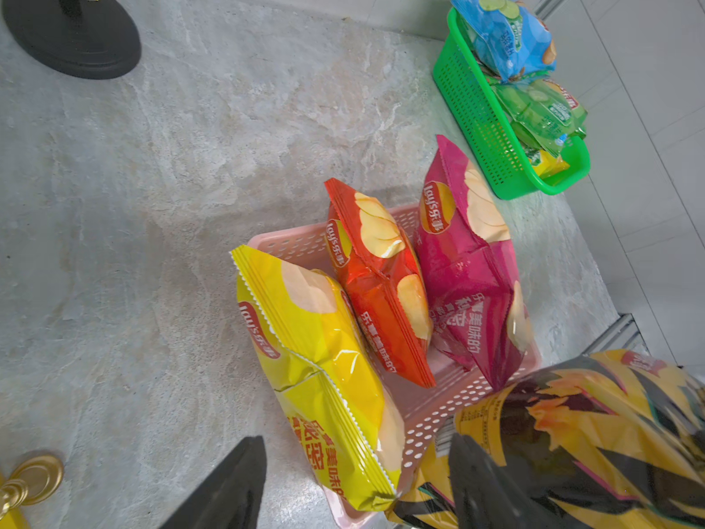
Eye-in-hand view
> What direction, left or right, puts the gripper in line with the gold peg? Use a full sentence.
Relative to my fingers, the gold peg is on my left.
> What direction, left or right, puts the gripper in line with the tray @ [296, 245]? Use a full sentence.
Relative to my fingers, the tray @ [296, 245] is on my left.
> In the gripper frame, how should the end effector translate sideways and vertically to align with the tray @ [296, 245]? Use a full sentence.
Aligning the claw with the tray @ [296, 245] in the gripper's own frame takes 65 millimeters to the left and 22 millimeters down.
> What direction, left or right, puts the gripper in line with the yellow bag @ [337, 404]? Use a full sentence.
Relative to my fingers, the yellow bag @ [337, 404] is on my left.
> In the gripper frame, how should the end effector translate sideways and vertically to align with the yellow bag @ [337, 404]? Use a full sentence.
The in-plane displacement from the gripper axis to the yellow bag @ [337, 404] amounts to 12 millimeters to the left and 50 millimeters down.
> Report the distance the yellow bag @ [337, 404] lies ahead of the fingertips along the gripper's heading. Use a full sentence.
The axial distance from the jaws to the yellow bag @ [337, 404] is 58 millimeters.
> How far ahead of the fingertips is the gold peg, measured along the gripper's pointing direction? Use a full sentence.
Depth-wise, along the approach, the gold peg lies in front of the fingers by 67 millimeters.
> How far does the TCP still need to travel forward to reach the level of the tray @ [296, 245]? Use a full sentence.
Projected onto the approach axis, the distance from the fingertips to the tray @ [296, 245] comes to 223 millimeters.
